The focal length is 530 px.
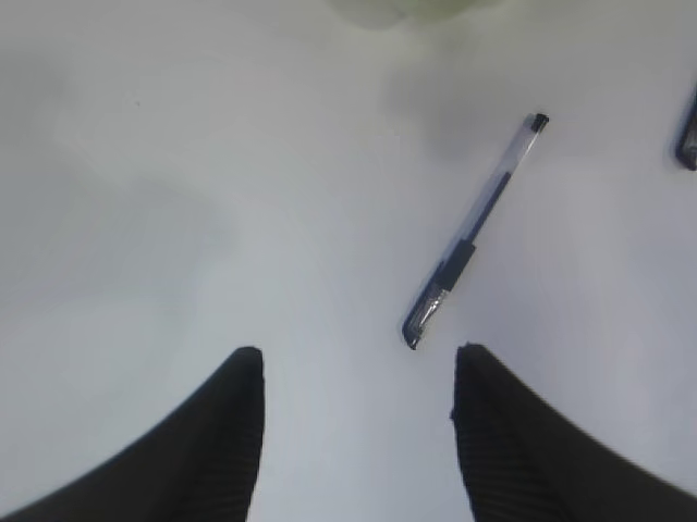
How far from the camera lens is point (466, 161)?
12.13 inches

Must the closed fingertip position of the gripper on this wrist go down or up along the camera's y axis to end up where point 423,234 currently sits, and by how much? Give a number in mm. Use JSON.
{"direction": "up", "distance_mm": 37}

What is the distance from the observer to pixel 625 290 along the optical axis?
0.991ft

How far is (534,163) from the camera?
0.306 metres

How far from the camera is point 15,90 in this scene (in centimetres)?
32.3

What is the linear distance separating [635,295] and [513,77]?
140 mm

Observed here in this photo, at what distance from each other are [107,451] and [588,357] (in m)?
0.281

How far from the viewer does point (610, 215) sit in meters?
0.303

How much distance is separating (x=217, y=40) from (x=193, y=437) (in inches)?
11.18

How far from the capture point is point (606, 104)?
30.5 cm

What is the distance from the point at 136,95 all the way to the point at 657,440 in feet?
1.170

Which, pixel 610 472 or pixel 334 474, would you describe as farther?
pixel 334 474

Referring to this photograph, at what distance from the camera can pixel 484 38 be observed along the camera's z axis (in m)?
0.309

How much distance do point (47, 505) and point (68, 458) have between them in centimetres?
29.7

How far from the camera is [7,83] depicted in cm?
32.3

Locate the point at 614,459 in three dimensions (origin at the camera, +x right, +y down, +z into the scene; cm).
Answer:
(3.7, 3.0, 7.5)

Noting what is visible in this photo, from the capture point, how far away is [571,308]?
0.995 feet

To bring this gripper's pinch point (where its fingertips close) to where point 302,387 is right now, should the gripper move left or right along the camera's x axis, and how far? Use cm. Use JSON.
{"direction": "left", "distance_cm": 3.0}

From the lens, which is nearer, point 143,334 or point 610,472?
point 610,472

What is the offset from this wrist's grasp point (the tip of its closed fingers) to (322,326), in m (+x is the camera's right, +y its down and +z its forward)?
(-0.018, 0.017, 0.190)

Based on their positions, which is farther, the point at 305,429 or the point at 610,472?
the point at 305,429

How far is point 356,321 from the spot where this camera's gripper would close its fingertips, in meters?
0.189

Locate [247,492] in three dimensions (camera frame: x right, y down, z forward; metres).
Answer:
(-0.020, 0.049, 0.107)

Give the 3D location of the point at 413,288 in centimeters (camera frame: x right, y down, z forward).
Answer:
(3.7, 2.6, 30.8)

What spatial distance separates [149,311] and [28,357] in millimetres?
77
